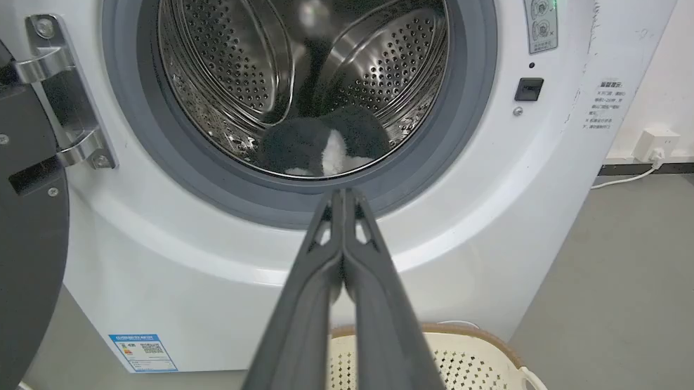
> Compared with the point at [111, 77], is the point at [319, 107] farther from the camera? (Y/N)
Y.
